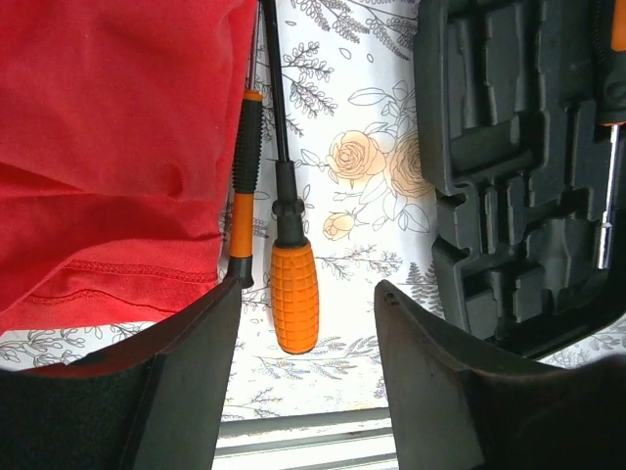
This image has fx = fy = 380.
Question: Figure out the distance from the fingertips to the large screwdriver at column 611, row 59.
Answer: 19.7cm

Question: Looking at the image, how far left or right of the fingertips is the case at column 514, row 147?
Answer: Right: 11.2cm

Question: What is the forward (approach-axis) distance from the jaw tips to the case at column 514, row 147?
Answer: 8.8cm

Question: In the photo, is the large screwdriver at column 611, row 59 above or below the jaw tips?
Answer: Above

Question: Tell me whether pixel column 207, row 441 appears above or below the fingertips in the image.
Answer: Below

